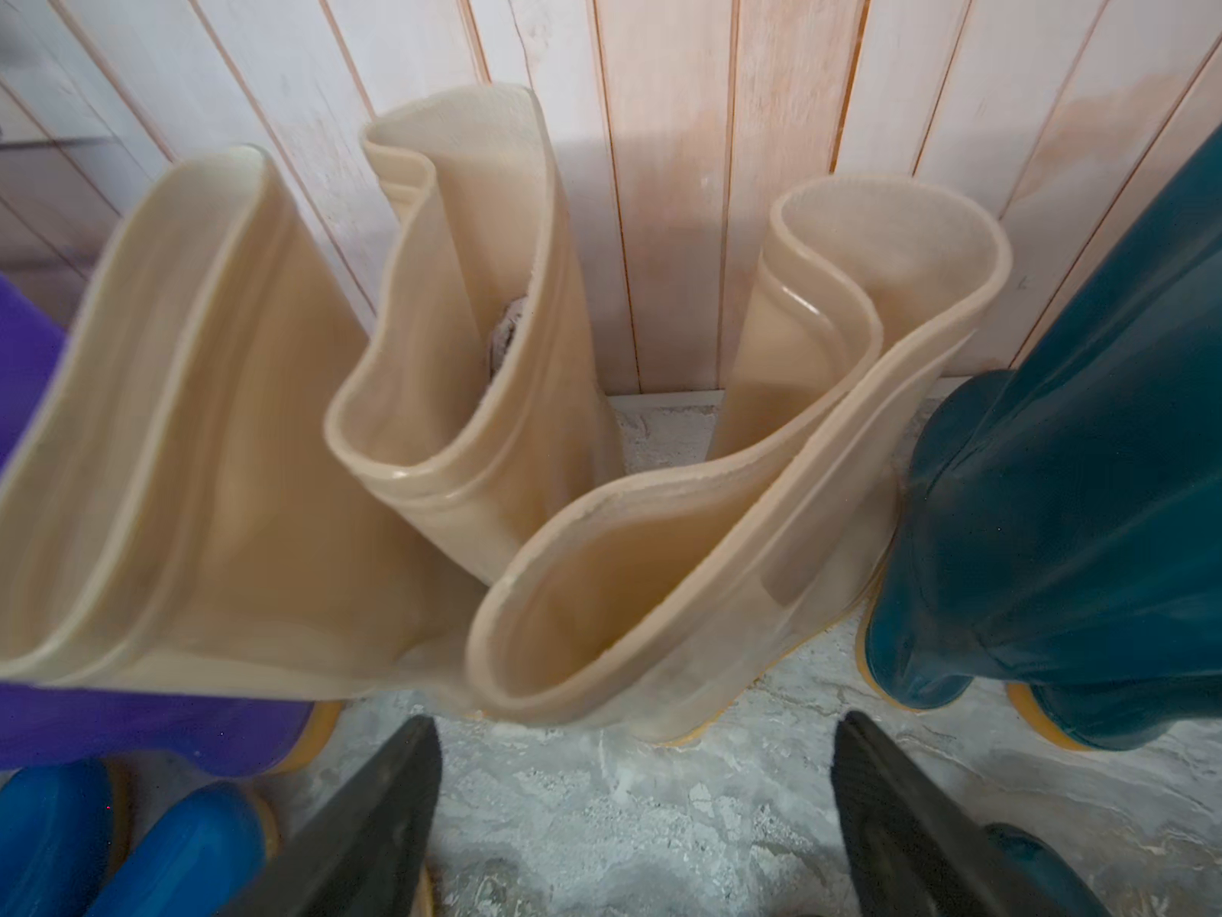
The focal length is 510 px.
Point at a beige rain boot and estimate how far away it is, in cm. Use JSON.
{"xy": [182, 555], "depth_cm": 11.5}
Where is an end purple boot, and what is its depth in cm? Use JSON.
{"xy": [249, 737], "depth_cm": 27.7}
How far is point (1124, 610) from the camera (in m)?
0.134
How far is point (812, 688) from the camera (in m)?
0.320
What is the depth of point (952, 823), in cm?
6.7
